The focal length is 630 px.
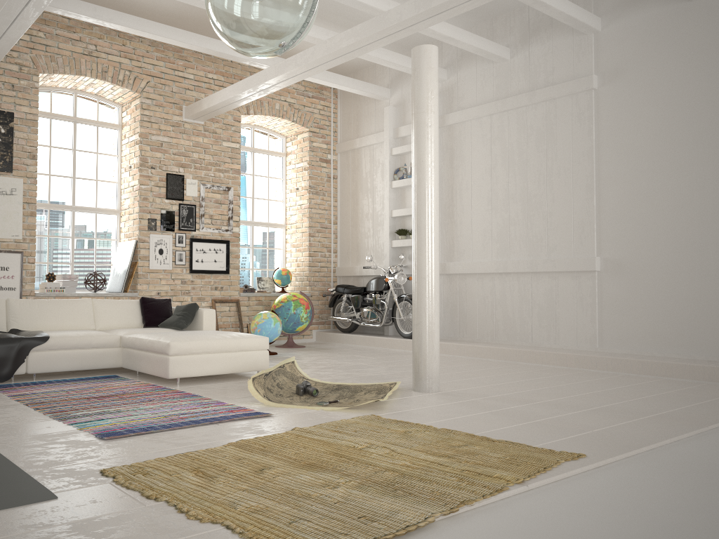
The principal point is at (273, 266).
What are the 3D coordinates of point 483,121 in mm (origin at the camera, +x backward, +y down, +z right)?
(-8971, -2072, 3013)

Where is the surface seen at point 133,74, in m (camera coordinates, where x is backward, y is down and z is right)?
(-9.02, -2.76, -2.01)

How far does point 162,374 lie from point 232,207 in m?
4.59

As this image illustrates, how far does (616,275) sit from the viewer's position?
24.5ft

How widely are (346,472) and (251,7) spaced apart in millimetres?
2166

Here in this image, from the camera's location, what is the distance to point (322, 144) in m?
11.2

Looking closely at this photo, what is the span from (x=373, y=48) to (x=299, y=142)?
4.54m

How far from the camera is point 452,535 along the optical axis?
2343 mm

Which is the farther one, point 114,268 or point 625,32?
point 114,268

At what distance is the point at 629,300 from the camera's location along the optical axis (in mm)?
7331

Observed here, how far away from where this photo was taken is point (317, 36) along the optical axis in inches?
313

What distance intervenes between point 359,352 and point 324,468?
601 centimetres

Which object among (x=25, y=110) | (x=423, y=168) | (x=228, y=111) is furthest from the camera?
(x=228, y=111)

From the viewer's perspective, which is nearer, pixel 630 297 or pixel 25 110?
pixel 630 297

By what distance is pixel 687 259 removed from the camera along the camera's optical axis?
22.5ft

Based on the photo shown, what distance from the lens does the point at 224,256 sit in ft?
32.3

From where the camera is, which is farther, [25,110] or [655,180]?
[25,110]

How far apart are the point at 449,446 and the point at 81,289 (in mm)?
6830

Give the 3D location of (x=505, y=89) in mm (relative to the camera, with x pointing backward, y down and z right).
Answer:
(-8693, -2456, 3231)

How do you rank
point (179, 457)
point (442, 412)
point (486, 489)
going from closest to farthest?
point (486, 489)
point (179, 457)
point (442, 412)

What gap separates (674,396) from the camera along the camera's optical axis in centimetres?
536

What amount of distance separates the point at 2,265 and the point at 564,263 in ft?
23.2

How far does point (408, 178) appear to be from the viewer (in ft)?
32.5
